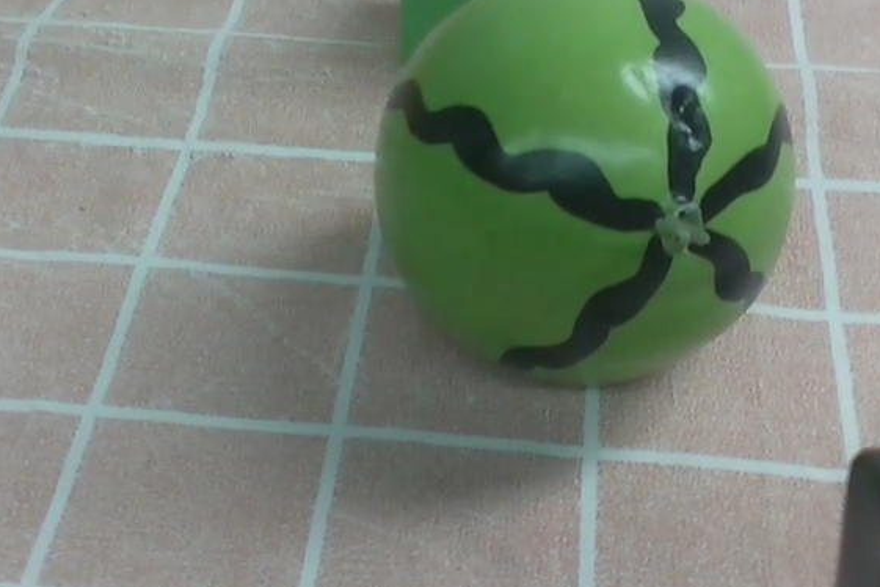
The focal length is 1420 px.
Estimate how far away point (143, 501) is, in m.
0.264
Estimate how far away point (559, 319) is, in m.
0.251
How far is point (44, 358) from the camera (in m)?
0.291
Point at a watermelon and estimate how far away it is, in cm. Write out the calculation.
Location: (584, 181)
Endpoints: (375, 176), (792, 176)
Span in pixels = 792 − 375 = 417 px
Real span ≈ 7.6 cm
Distance = focal length × real span / span in pixels = 1420 × 7.6 / 417 = 25.9 cm
